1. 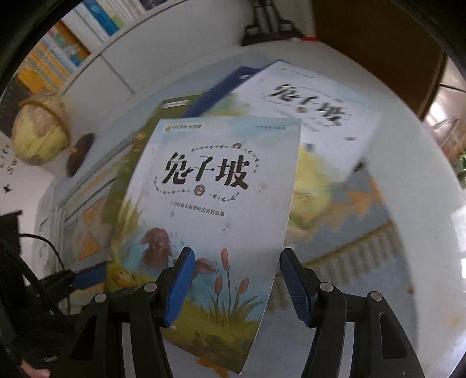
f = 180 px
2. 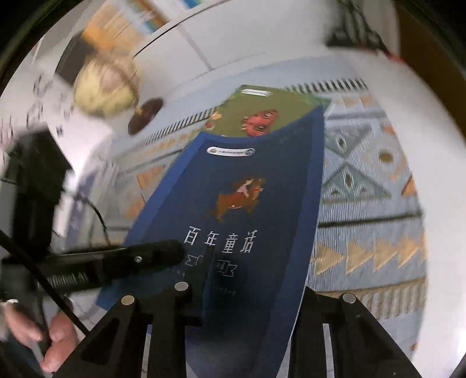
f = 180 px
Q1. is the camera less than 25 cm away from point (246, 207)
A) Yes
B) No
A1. A

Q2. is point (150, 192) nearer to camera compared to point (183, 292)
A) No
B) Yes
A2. A

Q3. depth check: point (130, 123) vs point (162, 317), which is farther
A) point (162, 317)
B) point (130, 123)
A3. B

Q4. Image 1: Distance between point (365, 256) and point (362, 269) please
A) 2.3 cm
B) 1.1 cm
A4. B

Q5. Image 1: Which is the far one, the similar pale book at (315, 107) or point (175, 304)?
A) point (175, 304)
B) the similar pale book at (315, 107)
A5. B

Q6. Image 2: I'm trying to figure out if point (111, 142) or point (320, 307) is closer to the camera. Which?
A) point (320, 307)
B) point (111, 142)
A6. A

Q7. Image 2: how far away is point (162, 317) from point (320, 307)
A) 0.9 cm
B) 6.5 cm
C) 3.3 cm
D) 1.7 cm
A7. B

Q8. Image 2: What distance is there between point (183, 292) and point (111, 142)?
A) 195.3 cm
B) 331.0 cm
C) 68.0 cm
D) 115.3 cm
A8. C

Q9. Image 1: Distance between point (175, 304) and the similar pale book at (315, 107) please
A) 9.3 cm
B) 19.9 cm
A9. B

